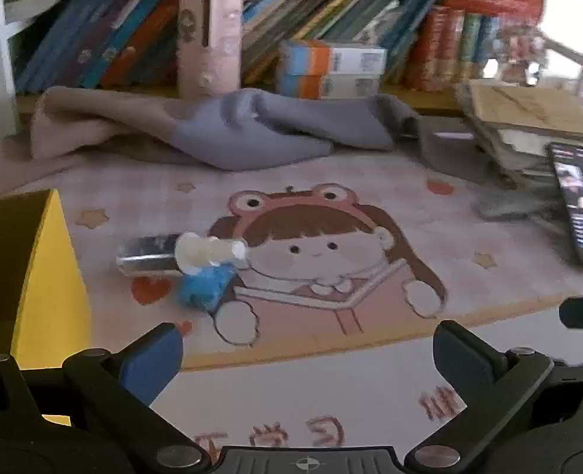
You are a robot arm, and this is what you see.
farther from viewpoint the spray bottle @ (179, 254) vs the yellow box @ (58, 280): The spray bottle
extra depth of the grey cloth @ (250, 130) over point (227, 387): 0.208m
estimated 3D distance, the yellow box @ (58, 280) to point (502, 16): 0.751m
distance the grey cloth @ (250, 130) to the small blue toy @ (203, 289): 0.235m
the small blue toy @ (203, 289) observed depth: 0.332m
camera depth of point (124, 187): 0.469m
